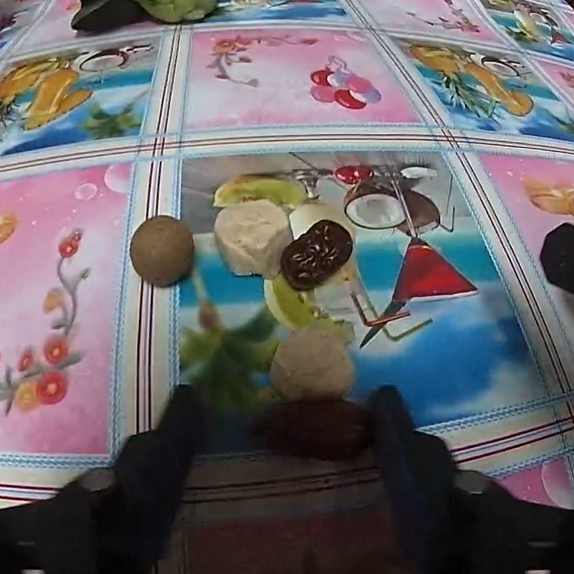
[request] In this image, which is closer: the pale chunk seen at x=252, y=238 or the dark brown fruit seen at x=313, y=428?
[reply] the dark brown fruit
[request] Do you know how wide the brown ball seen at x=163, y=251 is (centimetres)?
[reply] approx. 2.2 centimetres
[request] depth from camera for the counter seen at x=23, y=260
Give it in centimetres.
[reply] approx. 15.2 centimetres
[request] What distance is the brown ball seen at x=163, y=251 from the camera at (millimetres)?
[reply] approx. 138 millimetres
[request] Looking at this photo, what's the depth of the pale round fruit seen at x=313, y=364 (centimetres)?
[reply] approx. 12.1 centimetres
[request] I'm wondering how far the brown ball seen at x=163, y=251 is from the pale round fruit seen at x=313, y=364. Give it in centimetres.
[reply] approx. 6.0 centimetres
